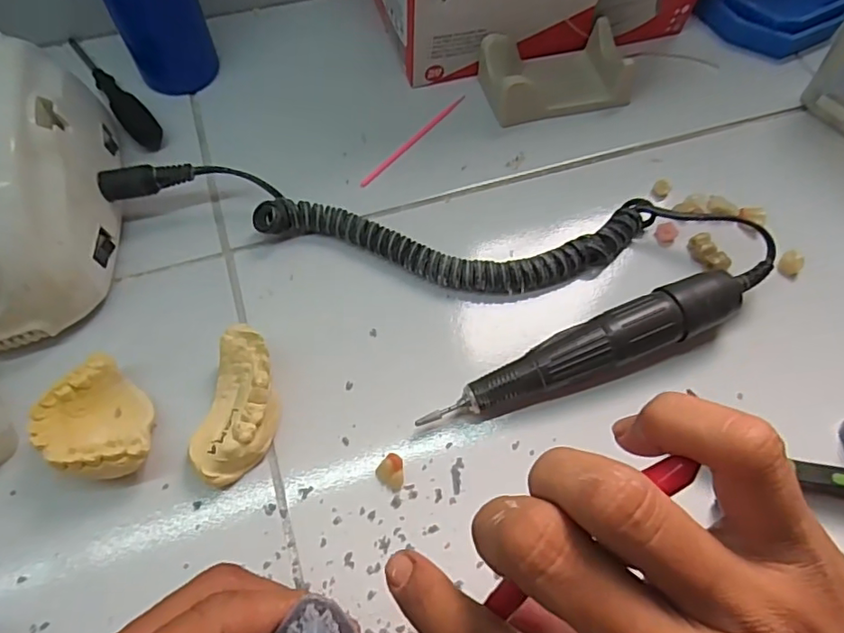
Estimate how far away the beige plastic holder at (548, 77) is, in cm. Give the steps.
Endpoints: (481, 87), (633, 60)
Real size ≈ 9.7 cm
Size in the image = √((633 − 481)² + (87 − 60)²) = 154 px
Focal length ≈ 570 px
Depth = focal length × real size / size in the image = 570 × 9.7 / 154 = 35.9 cm
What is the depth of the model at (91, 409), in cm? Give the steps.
Endpoints: (55, 383), (136, 471)
Real size ≈ 5.4 cm
Size in the image = √((136 − 55)² + (471 − 383)²) = 120 px
Depth = focal length × real size / size in the image = 570 × 5.4 / 120 = 25.6 cm
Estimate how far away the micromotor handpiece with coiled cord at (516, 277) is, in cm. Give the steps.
Endpoints: (102, 196), (777, 247)
Real size ≈ 34.7 cm
Size in the image = √((777 − 102)² + (247 − 196)²) = 677 px
Depth = focal length × real size / size in the image = 570 × 34.7 / 677 = 29.2 cm
